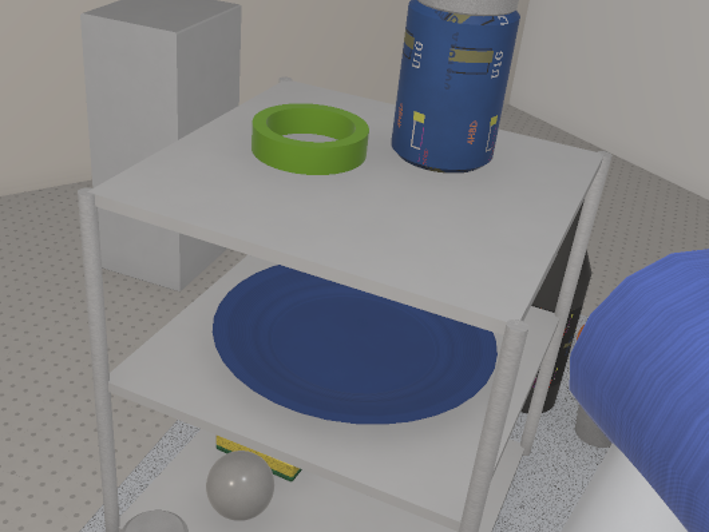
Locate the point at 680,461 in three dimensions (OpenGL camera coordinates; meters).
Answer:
(0.134, -0.081, -0.354)

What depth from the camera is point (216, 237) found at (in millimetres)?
596

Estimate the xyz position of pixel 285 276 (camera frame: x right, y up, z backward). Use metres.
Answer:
(-0.070, -0.010, -0.864)

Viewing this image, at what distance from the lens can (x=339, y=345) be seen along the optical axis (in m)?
0.788

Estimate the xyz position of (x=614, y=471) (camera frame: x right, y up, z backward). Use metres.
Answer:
(0.122, -0.097, -0.403)

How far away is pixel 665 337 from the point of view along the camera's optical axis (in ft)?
1.235

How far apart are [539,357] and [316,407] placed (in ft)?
0.782

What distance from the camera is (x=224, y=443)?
0.901m

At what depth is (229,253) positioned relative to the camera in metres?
2.827

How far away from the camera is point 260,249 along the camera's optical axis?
585 mm

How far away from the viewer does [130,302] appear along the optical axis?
8.280 feet

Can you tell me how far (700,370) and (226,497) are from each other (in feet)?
1.767

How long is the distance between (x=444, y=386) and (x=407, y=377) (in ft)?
0.121

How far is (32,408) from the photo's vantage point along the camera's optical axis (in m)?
2.089

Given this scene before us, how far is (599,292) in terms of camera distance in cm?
284.0
